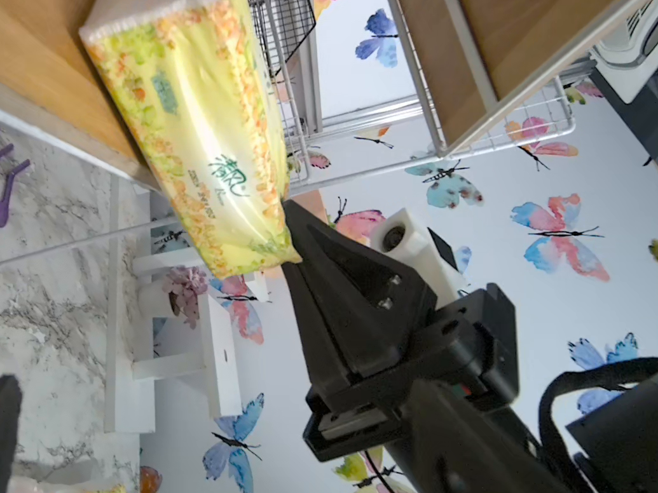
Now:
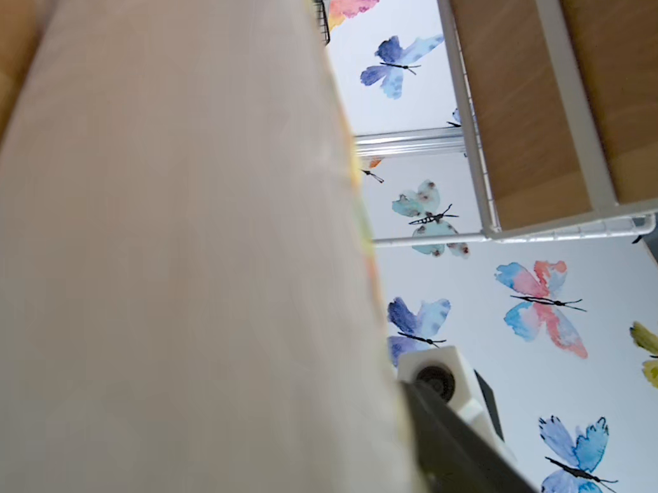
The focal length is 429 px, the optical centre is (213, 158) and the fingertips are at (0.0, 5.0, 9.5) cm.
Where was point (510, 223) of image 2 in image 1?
[450, 140]
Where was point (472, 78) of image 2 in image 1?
[412, 33]
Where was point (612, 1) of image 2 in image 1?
out of view
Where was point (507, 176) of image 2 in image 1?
[445, 105]
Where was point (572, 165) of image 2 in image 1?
[472, 82]
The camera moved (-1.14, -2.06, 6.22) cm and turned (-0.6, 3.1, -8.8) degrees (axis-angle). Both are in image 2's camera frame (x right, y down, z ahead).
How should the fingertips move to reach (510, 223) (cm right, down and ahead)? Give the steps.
Match in image 1: (450, 140)
Lens distortion: small
Corrected for the turn = (450, 140) rotated by (0.6, -3.1, 8.8) degrees = (421, 170)
Disparity in x = 421 − 510 = -89 px
Pixels from centre = 421 − 213 = 208 px
Depth = (focal length × move right − pixels from centre × move ahead) ÷ disparity = (429 × (-1.14) − 208 × 6.22) ÷ (-89) = (-489.06 − 1293.76) ÷ (-89) = -1782.82 ÷ (-89) = 20.0 cm
Right of the camera ≈ 13.8 cm
Down from the camera ≈ 2.8 cm
Offset = (right, down, depth) − fingertips = (13.8, 2.8, 20.0) − (0.0, 5.0, 9.5) = (13.8, -2.2, 10.5) cm
Between the fingers? no
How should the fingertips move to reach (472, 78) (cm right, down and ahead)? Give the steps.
Match in image 1: (412, 33)
Lens distortion: small
Corrected for the turn = (412, 33) rotated by (0.6, -3.1, 8.8) degrees = (402, 61)
Disparity in x = 402 − 472 = -70 px
Pixels from centre = 402 − 213 = 189 px
Depth = (focal length × move right − pixels from centre × move ahead) ÷ disparity = (429 × (-1.14) − 189 × 6.22) ÷ (-70) = (-489.06 − 1175.58) ÷ (-70) = -1664.64 ÷ (-70) = 23.8 cm
Right of the camera ≈ 14.3 cm
Down from the camera ≈ -4.2 cm
Offset = (right, down, depth) − fingertips = (14.3, -4.2, 23.8) − (0.0, 5.0, 9.5) = (14.3, -9.2, 14.3) cm
Between the fingers? no
